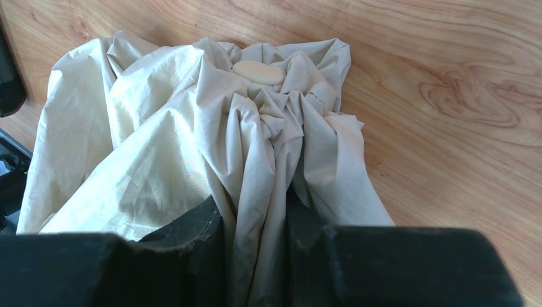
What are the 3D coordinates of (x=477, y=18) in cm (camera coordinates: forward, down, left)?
(11.8, -5.8, -9.1)

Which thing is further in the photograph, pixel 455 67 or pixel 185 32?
pixel 185 32

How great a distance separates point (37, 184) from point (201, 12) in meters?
0.152

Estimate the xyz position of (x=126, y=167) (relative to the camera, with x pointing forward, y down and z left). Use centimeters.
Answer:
(11.1, 0.7, 5.8)

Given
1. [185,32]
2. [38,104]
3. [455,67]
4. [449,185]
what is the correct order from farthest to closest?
[38,104], [185,32], [449,185], [455,67]

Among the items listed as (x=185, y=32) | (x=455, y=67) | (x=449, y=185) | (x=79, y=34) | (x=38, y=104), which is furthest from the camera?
(x=38, y=104)

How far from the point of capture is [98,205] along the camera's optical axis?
123mm

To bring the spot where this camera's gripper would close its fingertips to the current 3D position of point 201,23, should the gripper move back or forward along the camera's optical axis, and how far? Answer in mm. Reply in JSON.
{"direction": "forward", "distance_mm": 34}

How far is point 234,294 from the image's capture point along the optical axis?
0.310 ft

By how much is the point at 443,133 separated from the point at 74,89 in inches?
8.92

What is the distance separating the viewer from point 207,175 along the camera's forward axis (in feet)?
0.310

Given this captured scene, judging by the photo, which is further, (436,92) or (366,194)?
(436,92)

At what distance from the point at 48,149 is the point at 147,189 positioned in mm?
109

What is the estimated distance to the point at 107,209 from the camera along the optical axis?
12.3cm

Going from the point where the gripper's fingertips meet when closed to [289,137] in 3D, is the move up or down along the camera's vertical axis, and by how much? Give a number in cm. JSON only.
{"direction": "up", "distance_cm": 2.3}

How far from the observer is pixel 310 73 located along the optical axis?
125mm

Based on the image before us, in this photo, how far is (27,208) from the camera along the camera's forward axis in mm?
171

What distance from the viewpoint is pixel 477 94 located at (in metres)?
0.130

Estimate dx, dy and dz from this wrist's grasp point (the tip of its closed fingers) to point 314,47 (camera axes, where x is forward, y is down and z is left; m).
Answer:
(0.001, -0.075, -0.031)

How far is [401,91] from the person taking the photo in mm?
145

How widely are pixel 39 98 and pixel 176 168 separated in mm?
355

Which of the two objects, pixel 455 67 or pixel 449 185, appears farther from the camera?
pixel 449 185

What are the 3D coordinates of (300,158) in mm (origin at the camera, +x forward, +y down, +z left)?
(107, 2, -12)

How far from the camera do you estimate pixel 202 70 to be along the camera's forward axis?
102mm

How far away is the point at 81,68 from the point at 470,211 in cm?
25.7

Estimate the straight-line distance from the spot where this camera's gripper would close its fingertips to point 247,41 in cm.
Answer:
9.2

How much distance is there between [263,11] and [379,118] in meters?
0.091
